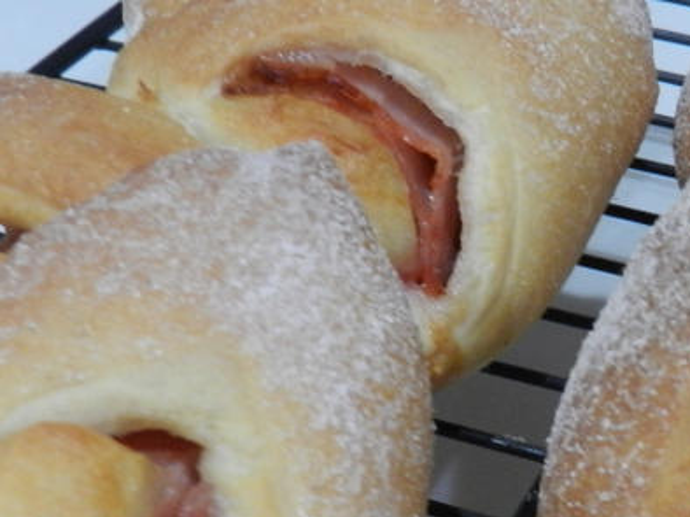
sensor-to-pink ham in bread at (393, 130) distance (inches) ... 13.5
